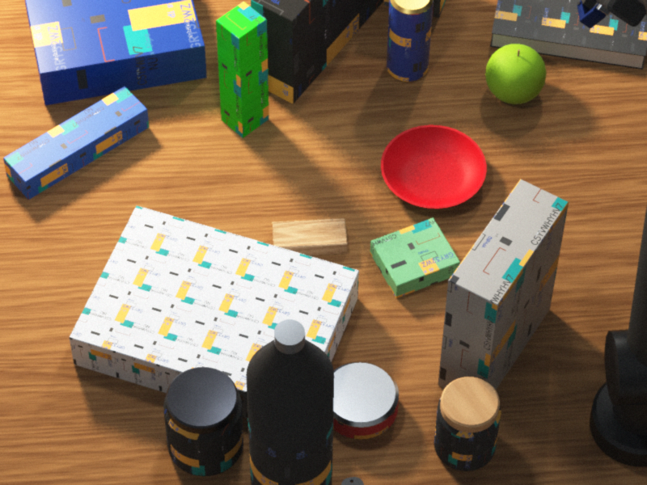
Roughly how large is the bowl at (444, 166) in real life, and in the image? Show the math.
Physical span ≈ 12.6 cm
Edges: (381, 166), (485, 166)
Apparent span = 485 − 381 = 104 px
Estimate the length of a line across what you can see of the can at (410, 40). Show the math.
Physical span ≈ 5.2 cm
Edges: (387, 39), (429, 41)
Apparent span = √((429 − 387)² + (41 − 39)²) = 42 px
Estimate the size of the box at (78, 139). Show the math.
Physical span ≈ 18.3 cm
Edges: (12, 180), (140, 103)
Apparent span = √((140 − 12)² + (180 − 103)²) = 149 px
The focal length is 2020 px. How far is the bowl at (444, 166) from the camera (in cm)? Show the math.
Depth = focal length × physical span / apparent span = 2020 × 12.6 / 104 = 244.7 cm
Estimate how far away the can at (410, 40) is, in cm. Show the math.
Depth = focal length × physical span / apparent span = 2020 × 5.2 / 42 = 250.1 cm
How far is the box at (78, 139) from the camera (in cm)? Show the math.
Depth = focal length × physical span / apparent span = 2020 × 18.3 / 149 = 248.1 cm
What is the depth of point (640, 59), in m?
2.547
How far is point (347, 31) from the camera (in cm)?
256.2
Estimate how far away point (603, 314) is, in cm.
234.1
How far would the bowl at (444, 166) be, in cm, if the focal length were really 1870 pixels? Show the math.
Depth = focal length × physical span / apparent span = 1870 × 12.6 / 104 = 226.6 cm
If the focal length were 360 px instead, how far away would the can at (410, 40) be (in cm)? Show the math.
Depth = focal length × physical span / apparent span = 360 × 5.2 / 42 = 44.6 cm
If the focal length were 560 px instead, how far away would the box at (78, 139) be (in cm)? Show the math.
Depth = focal length × physical span / apparent span = 560 × 18.3 / 149 = 68.8 cm
